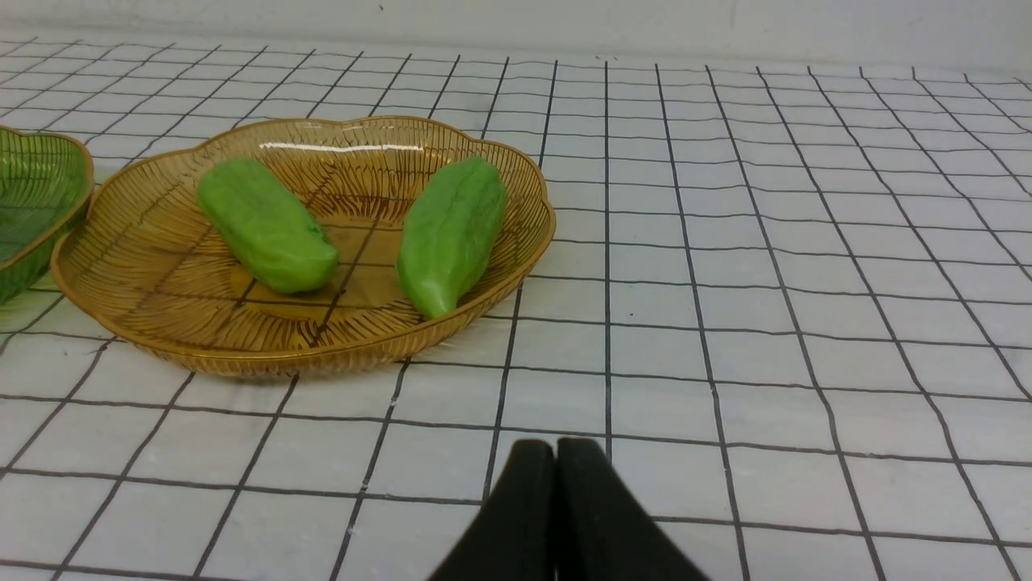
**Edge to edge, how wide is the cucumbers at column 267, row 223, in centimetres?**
roughly 4.5 centimetres

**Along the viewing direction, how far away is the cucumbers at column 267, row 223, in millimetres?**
roughly 364 millimetres

